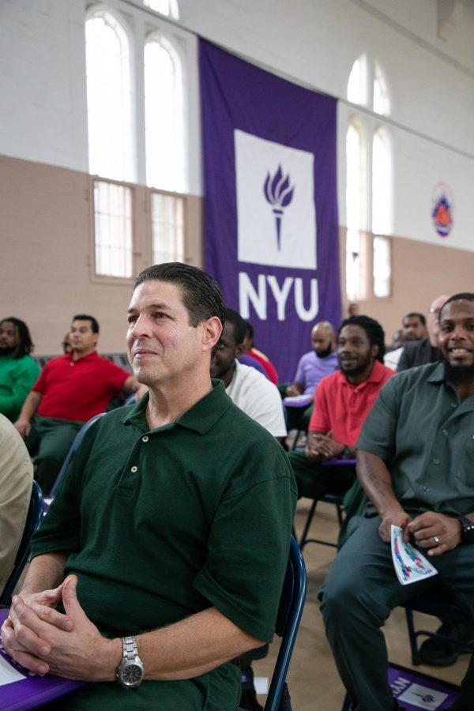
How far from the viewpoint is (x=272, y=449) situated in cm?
124

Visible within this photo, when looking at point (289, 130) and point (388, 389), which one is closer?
point (388, 389)

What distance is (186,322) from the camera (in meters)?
1.34

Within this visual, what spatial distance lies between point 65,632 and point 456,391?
1631mm

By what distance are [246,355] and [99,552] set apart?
264 cm

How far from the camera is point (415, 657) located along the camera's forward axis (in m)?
2.52

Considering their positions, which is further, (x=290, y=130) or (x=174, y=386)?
(x=290, y=130)

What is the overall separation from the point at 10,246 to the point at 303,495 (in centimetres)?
482

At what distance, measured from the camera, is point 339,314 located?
1069cm

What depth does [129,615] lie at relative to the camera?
1.21 m

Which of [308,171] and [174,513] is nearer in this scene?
[174,513]

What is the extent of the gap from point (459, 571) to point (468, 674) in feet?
0.97

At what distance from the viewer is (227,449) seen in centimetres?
123

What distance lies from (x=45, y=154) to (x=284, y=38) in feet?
15.3

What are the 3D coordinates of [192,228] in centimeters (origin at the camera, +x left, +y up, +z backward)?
(60, 171, -853)

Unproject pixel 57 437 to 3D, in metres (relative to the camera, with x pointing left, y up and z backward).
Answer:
(1.21, -0.55, -4.23)

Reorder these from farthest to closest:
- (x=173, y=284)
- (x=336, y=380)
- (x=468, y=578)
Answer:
(x=336, y=380) → (x=468, y=578) → (x=173, y=284)

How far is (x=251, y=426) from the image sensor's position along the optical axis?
1286mm

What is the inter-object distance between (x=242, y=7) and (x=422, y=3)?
208 inches

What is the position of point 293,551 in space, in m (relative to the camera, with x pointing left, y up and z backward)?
(-0.12, -0.43, -1.39)

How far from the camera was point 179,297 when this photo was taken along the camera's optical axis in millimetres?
1349

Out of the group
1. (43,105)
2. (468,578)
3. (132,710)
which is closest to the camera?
(132,710)

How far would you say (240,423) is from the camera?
50.8 inches
